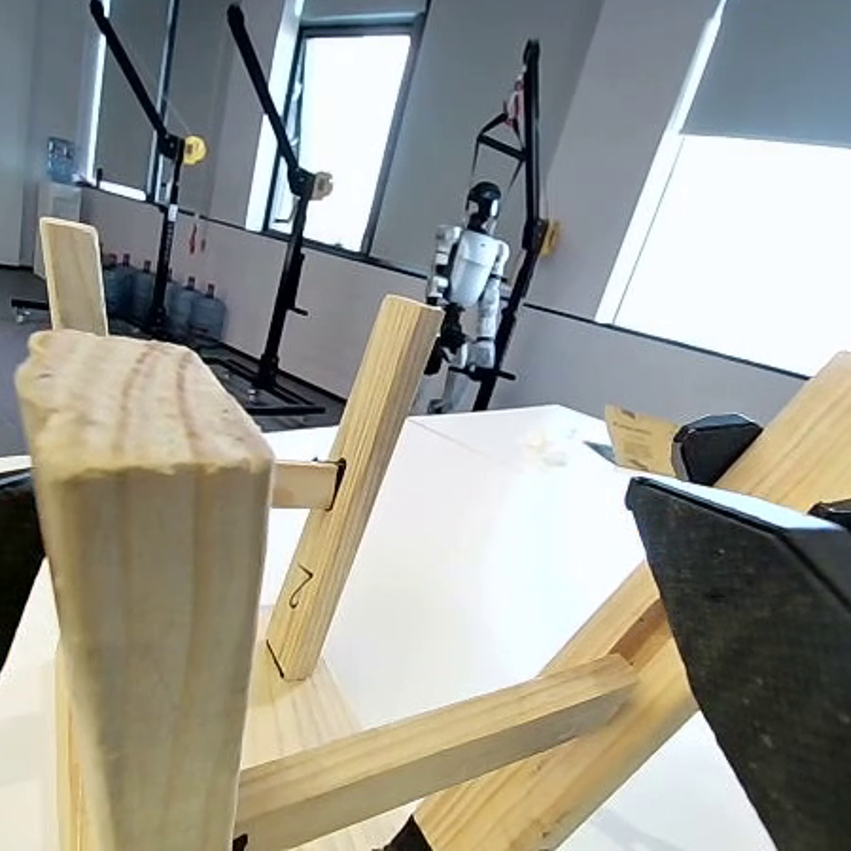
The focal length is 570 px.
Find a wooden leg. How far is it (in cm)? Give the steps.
Position in the image: (150, 464)
Edge pixels: (57, 604), (260, 571)
Span in the image = sqrt((260 - 57)**2 + (604 - 571)**2) = 206 px
Physical span ~ 2.7 cm
Distance = focal length * physical span / span in the image = 570 * 2.7 / 206 = 7.5 cm
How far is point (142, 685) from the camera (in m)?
0.08
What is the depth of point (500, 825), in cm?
18.4
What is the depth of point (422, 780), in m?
0.13
